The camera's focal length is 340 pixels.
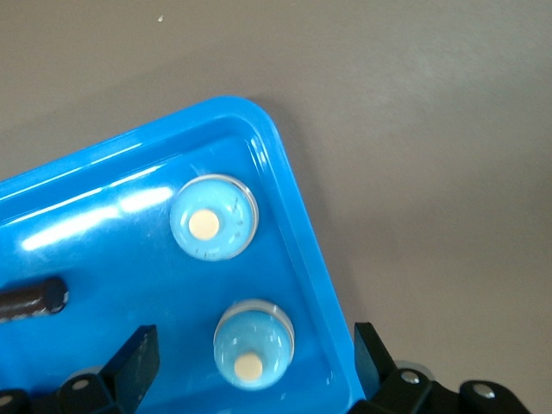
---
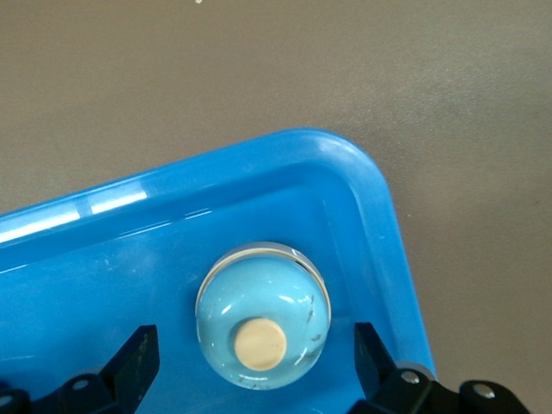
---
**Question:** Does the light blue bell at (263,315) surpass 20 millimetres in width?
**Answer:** yes

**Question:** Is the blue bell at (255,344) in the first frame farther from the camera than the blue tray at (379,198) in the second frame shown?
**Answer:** yes

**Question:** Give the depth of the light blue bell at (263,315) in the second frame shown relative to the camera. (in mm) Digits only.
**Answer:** 130

